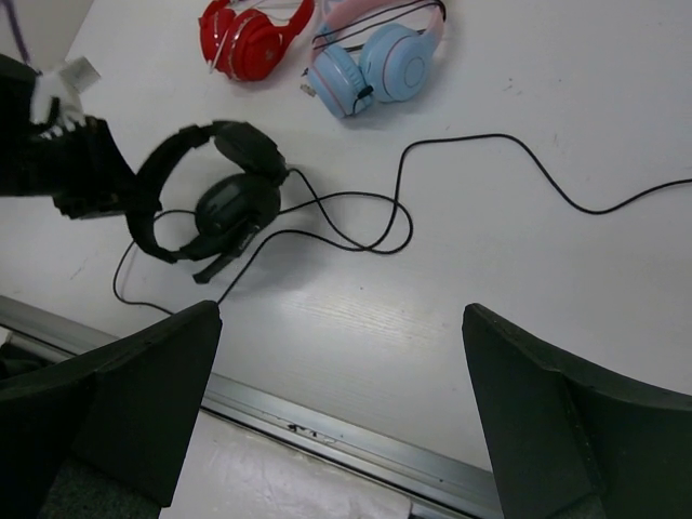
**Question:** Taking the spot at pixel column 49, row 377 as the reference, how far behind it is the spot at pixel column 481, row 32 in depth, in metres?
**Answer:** 0.433m.

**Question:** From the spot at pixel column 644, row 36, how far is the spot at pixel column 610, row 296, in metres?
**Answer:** 0.289m.

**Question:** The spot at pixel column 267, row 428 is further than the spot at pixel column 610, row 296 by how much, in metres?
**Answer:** 0.064m.

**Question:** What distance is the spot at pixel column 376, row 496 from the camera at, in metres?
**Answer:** 0.395m.

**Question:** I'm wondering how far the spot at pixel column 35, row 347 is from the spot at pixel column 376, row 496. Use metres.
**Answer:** 0.517m.

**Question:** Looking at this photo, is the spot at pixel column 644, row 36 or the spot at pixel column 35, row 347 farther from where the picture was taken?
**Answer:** The spot at pixel column 35, row 347.

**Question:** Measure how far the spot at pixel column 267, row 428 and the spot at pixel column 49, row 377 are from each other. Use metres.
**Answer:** 0.408m.

